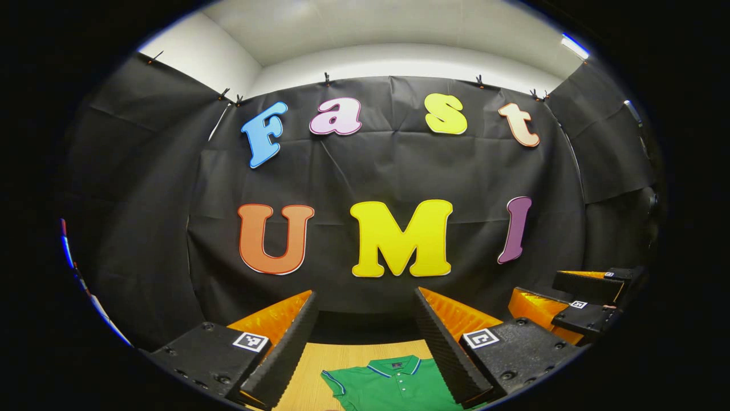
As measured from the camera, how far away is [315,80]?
55.9cm

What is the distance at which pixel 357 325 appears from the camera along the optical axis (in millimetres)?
477

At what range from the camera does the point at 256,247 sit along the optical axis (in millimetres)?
484

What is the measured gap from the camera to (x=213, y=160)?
489 mm

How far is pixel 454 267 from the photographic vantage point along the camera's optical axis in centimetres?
49.4

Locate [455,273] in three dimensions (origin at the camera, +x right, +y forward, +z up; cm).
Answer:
(29.1, 49.2, -23.9)

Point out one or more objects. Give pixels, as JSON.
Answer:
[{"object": "wooden table", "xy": [319, 365]}, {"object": "green polo shirt", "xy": [393, 385]}]

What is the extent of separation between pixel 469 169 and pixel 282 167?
2.038ft

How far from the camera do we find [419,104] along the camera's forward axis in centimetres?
55.2

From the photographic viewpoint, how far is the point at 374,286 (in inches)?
19.54

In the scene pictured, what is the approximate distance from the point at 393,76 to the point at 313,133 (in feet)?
1.482

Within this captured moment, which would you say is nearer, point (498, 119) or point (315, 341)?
point (315, 341)

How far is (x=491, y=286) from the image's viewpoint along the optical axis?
48.8 cm

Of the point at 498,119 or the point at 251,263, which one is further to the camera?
the point at 498,119

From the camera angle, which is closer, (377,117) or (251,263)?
(251,263)

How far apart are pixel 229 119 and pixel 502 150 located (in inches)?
44.92

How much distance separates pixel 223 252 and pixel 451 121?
0.955m

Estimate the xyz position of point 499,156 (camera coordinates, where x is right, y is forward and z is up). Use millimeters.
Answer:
(529, 543, 226)
